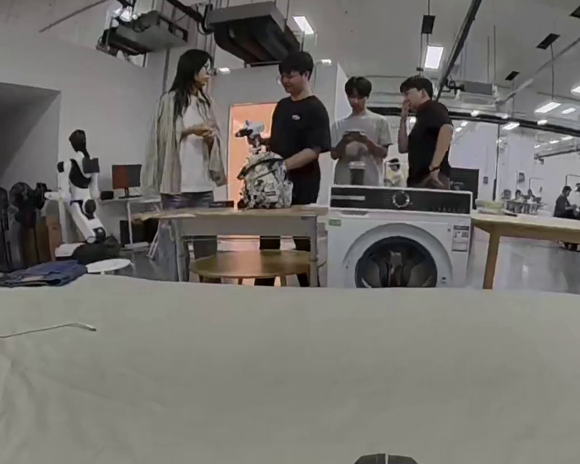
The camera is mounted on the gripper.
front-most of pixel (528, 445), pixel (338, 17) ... Pixel (528, 445)
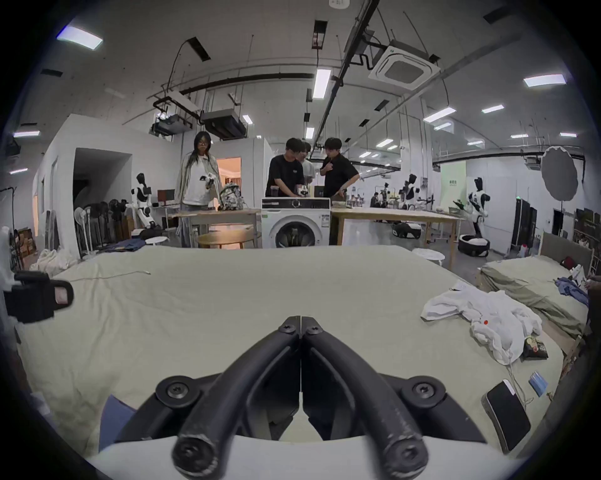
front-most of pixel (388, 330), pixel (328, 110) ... Pixel (388, 330)
